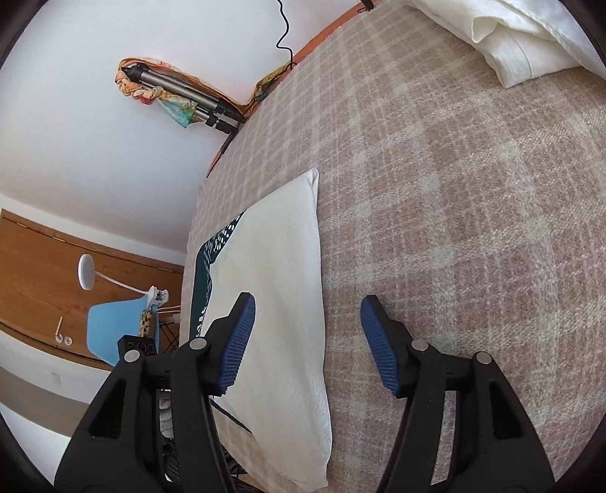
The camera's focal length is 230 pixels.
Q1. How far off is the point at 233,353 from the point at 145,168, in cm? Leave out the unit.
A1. 84.8

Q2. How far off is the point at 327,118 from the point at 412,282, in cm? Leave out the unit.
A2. 16.1

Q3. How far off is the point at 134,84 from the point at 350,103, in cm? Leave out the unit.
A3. 45.0

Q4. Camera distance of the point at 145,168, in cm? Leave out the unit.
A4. 66.3

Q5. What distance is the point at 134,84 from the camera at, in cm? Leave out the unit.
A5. 29.6

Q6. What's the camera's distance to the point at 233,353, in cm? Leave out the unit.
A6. 8.0

